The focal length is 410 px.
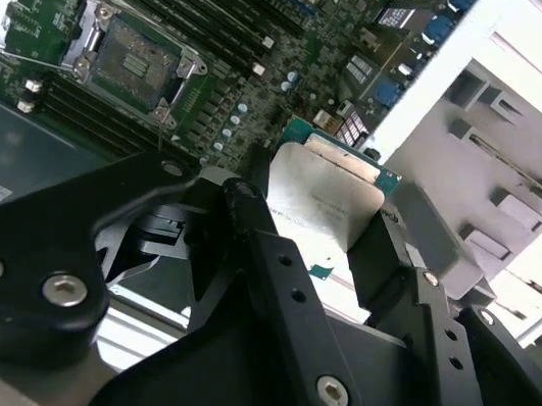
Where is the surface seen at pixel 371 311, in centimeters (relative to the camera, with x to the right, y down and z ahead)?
(3.2, 3.5, 12.7)

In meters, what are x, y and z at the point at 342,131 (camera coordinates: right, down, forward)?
(0.056, -0.056, 0.316)

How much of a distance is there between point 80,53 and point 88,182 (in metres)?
0.293

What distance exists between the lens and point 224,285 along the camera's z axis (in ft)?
0.318

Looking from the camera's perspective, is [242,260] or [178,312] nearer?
[242,260]

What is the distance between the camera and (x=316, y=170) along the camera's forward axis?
14.1 cm

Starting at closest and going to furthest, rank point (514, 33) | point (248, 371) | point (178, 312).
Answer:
point (248, 371) < point (178, 312) < point (514, 33)

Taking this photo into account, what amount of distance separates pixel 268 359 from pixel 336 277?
39.4 centimetres

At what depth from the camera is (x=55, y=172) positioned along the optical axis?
329 millimetres

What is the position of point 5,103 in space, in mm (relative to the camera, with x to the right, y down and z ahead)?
(-230, -86, 362)

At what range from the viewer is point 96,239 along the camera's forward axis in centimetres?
8.0

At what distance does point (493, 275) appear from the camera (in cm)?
43.9

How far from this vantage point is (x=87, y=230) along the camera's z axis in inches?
3.07

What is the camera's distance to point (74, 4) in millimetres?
326

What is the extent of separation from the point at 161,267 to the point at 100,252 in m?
0.218

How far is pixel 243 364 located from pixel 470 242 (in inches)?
15.58

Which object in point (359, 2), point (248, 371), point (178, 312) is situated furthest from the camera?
point (359, 2)

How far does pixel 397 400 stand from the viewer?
0.248ft

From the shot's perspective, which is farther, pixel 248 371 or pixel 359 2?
pixel 359 2

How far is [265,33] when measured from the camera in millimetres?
328

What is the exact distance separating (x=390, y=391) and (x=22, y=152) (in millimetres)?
338

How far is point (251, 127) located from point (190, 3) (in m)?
0.108

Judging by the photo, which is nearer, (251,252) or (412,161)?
(251,252)
